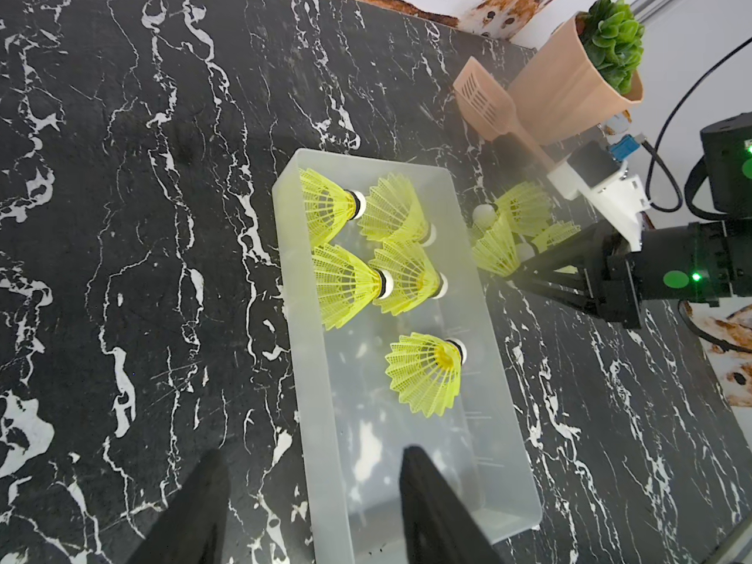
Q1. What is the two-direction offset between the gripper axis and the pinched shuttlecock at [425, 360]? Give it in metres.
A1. Move the gripper 0.091 metres right and 0.142 metres down.

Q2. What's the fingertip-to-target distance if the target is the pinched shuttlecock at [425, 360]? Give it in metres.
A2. About 0.256 metres from the pinched shuttlecock at [425, 360].

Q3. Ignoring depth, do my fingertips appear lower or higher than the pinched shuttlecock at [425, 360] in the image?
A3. In the image, the fingertips appear lower than the pinched shuttlecock at [425, 360].

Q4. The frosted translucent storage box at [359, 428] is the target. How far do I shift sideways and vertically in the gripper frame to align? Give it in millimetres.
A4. It's 33 millimetres right and 179 millimetres down.

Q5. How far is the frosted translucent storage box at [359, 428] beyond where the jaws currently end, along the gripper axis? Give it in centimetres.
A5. 15.9 centimetres ahead.

